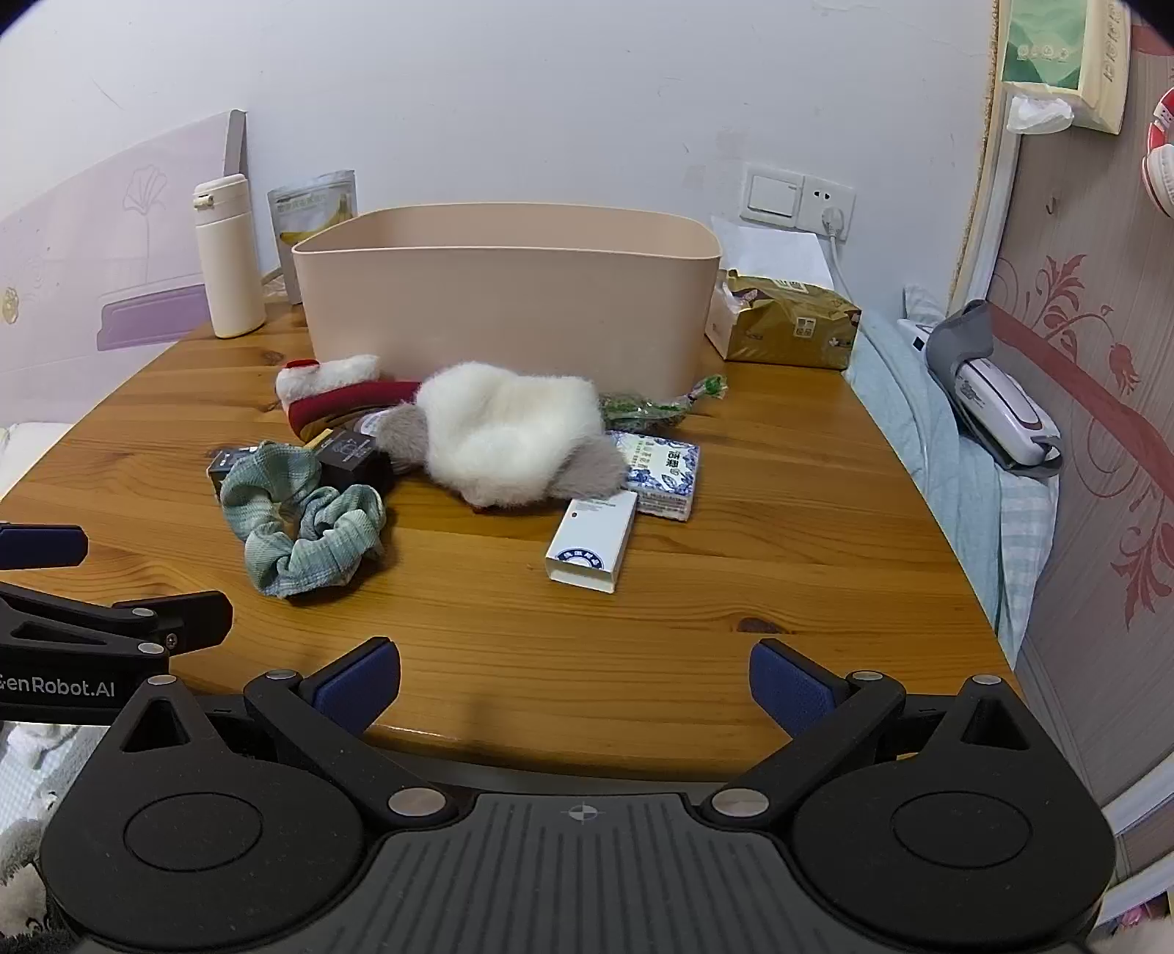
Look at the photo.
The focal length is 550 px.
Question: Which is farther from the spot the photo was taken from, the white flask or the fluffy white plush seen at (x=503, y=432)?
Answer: the white flask

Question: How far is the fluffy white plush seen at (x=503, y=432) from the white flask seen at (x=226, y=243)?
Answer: ~42.6 cm

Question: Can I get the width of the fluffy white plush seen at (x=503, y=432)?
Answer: ~8.8 cm

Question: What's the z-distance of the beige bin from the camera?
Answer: ~29.8 cm

